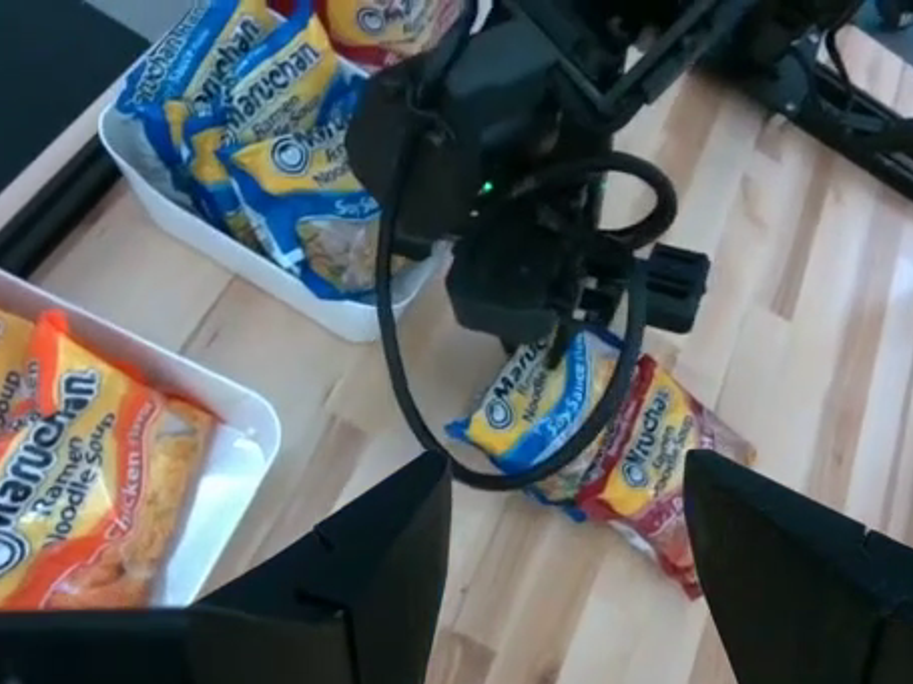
To reach the blue packet near (538, 400), the orange packet near (49, 540) would have to move horizontally in the image, toward the right.
the depth move for the orange packet near (49, 540) to reach the blue packet near (538, 400), relative to the camera, is farther
best vertical move in the frame to get closer to the orange packet near (49, 540): down
The vertical direction in the picture that takes the blue packet near (538, 400) to the orange packet near (49, 540) is down.
